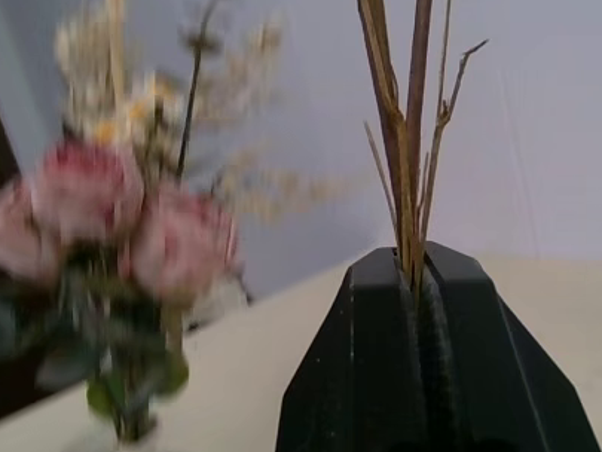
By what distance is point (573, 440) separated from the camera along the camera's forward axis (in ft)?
0.19

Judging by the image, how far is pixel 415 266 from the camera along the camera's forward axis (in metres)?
0.08

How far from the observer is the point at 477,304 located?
7.0 centimetres

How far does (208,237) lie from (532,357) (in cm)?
17.8

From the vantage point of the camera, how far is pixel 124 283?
0.23 m

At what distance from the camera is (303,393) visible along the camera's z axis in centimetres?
6.6

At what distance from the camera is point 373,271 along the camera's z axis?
0.08 m

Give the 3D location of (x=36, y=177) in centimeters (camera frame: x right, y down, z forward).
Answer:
(-9.5, -1.7, 22.1)

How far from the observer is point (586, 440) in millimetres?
59

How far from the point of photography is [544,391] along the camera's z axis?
6.2cm

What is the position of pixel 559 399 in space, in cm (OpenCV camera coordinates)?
(2.8, 1.9, 6.2)

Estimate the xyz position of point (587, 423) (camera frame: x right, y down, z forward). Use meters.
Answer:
(0.031, 0.021, 0.060)

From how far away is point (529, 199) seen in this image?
71.0 cm
